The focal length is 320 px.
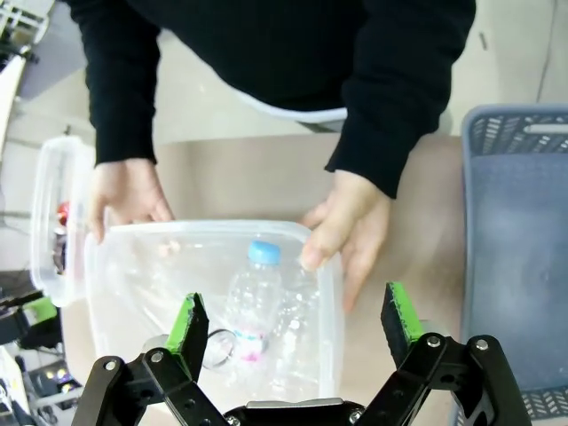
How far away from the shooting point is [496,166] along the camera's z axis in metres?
0.308

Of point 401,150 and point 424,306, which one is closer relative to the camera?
point 401,150

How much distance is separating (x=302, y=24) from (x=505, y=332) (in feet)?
1.345

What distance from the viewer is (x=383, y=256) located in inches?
14.26

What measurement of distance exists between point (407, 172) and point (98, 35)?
0.435 m

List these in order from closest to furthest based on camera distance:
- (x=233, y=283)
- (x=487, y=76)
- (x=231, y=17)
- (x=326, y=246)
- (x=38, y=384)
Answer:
1. (x=326, y=246)
2. (x=231, y=17)
3. (x=233, y=283)
4. (x=487, y=76)
5. (x=38, y=384)

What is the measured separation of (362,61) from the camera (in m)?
0.263

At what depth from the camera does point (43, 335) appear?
133.9 centimetres

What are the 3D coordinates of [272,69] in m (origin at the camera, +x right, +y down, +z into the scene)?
(-0.015, -0.192, 0.381)

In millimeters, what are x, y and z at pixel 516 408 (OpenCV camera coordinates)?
(63, 52, 60)

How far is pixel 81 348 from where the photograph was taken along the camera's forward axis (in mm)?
643

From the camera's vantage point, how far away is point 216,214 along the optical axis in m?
0.467

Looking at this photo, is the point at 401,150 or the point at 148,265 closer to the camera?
the point at 401,150

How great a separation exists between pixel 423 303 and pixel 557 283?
0.171 metres

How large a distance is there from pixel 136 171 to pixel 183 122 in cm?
136.8

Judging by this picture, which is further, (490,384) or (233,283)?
(233,283)

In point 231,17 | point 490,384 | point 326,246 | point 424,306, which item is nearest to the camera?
point 490,384

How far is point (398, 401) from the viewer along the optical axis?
0.073 meters

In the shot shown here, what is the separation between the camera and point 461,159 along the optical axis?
12.84 inches

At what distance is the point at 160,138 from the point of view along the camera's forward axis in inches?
65.62

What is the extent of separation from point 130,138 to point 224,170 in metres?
0.150

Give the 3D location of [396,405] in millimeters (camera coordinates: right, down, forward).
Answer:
(30, 49, 72)
